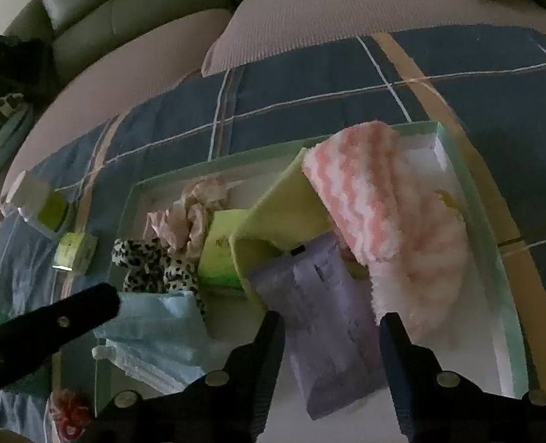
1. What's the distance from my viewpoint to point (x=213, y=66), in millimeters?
Point (x=213, y=66) lies at roughly 530 millimeters from the camera.
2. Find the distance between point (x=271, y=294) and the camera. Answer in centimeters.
The distance between the lens and point (x=271, y=294) is 19.9 centimeters.
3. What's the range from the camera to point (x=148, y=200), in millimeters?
The distance from the camera to point (x=148, y=200) is 313 millimeters.
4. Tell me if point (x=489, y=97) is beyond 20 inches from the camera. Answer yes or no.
no
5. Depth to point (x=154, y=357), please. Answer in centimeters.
From the lens, point (x=154, y=357) is about 18.8 centimeters away.
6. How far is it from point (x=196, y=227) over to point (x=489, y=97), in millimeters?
Measured point to point, point (x=196, y=227) and point (x=489, y=97) are 315 millimeters apart.
